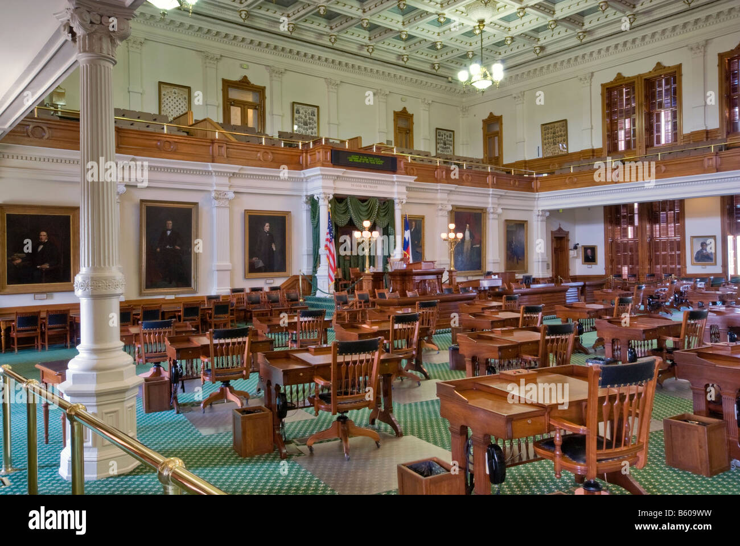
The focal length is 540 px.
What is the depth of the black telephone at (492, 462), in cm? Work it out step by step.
Edge pixels: (469, 437), (469, 494)
True size across the view ≈ 35.6 cm
Apparent size = 494 - 437 = 57 px
Depth = focal length * true size / apparent size = 540 * 35.6 / 57 = 337.3 cm
